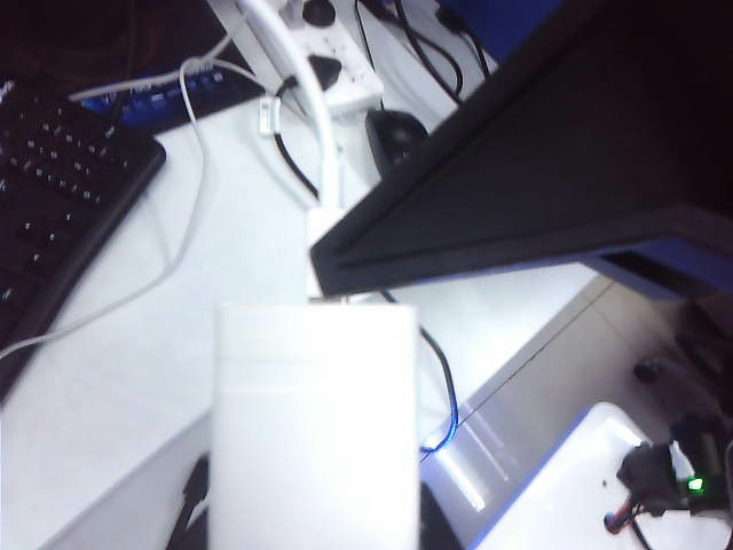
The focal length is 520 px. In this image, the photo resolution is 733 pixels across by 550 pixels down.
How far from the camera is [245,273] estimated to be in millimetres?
448

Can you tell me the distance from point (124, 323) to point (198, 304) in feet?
0.183

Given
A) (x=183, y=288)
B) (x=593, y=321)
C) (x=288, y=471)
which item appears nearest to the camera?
(x=288, y=471)

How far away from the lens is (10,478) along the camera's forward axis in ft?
1.115

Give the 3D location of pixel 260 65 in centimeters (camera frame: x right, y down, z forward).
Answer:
(-12.1, -22.0, 54.7)

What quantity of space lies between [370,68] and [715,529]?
571 millimetres

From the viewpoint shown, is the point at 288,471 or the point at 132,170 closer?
the point at 288,471

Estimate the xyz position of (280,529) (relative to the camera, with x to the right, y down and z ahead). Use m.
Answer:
(-0.015, 0.040, 0.083)

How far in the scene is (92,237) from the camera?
387 millimetres

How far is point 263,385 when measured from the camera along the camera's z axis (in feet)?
0.275

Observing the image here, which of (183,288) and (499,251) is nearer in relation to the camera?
(499,251)

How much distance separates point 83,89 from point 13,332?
229 mm

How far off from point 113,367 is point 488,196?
1.230 ft

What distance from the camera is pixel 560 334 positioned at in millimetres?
1477

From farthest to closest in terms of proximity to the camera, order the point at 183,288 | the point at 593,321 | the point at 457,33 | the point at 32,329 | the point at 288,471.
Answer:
the point at 593,321 > the point at 457,33 > the point at 183,288 > the point at 32,329 > the point at 288,471

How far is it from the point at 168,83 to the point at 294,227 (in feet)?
0.595

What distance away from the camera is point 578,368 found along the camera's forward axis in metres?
1.446

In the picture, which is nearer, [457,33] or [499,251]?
[499,251]

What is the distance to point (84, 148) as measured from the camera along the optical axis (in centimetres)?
40.7

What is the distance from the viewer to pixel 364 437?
3.25 inches

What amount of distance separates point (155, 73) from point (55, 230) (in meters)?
0.197

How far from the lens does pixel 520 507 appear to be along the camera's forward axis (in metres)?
0.445

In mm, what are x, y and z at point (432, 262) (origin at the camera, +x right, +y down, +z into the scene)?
(10, -2, 96)
